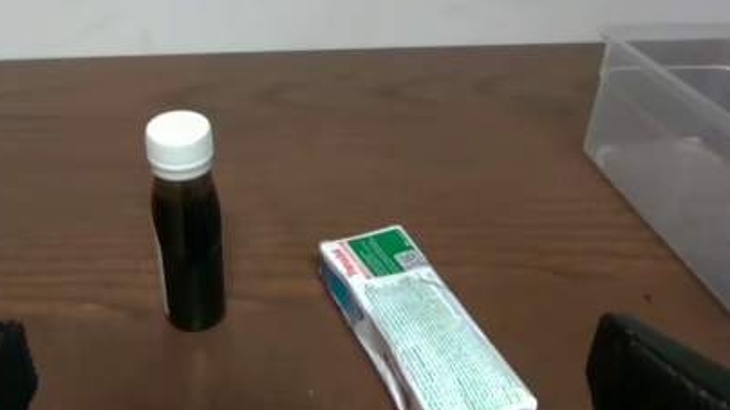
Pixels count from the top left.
Compared with the spot now at the image centre, does the container at column 723, row 147 slip out of the picture earlier or later when the camera turns right?
later
If the container at column 723, row 147 were slid sideways to the nearer side edge of the photo, which edge would it reach, right or left?
right
